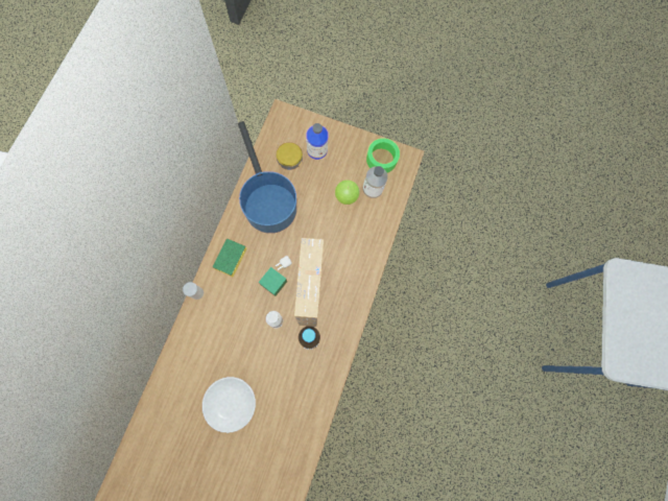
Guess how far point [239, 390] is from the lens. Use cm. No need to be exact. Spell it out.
One hundred twenty-seven centimetres.
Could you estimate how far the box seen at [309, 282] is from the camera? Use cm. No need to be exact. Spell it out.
One hundred six centimetres.
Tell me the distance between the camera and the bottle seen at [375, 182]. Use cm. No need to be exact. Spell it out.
One hundred thirty-three centimetres.
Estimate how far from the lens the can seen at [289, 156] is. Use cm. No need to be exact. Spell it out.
One hundred forty-two centimetres.
